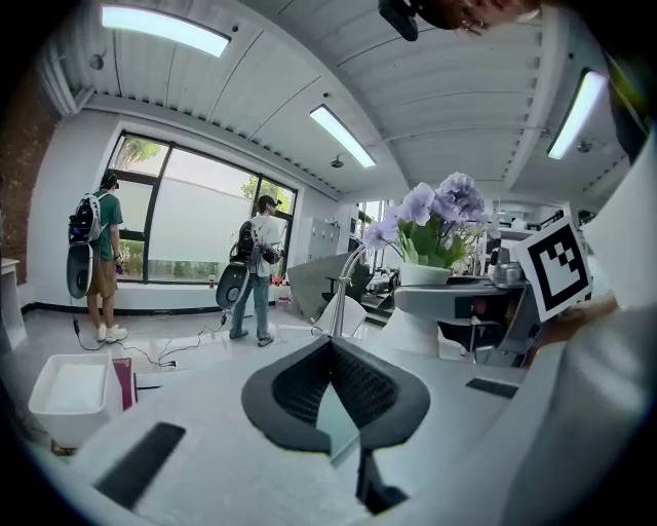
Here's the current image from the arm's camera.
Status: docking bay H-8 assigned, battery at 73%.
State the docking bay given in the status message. The assigned docking bay is H-8.
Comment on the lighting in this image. The room is brightly lit by ceiling light strips and daylight from the windows.
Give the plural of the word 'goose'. Geese
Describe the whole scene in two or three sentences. A black gripper with two textured jaws reaches over a pale surface in a bright room with white walls and a ribbed ceiling. Two people wearing caps and backpack-like gear stand near large windows on the left, with cables on the floor around them. On the right are a pot of pale purple flowers and a black-and-white square marker.
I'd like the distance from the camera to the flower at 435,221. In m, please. 0.14 m.
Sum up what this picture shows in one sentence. It is a wide fisheye view past a black gripper into a bright indoor workspace, with two people by the windows and a pot of purple flowers.
